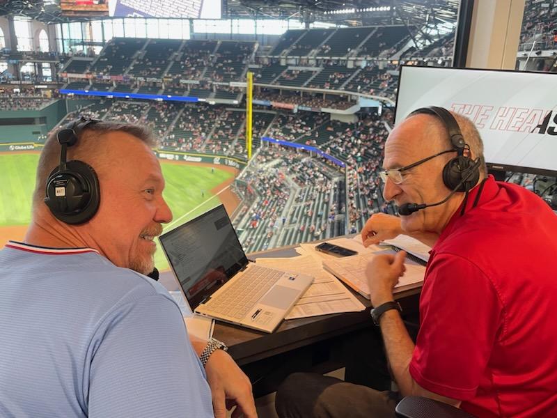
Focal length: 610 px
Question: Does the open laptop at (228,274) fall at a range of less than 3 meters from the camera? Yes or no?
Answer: Yes.

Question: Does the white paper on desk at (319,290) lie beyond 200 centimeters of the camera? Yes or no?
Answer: No.

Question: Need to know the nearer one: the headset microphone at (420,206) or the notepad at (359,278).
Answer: The headset microphone.

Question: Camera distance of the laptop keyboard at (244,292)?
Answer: 142.9 centimeters.

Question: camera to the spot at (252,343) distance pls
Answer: 126.2 centimeters.

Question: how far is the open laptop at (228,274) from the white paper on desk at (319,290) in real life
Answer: 22.3 centimeters.

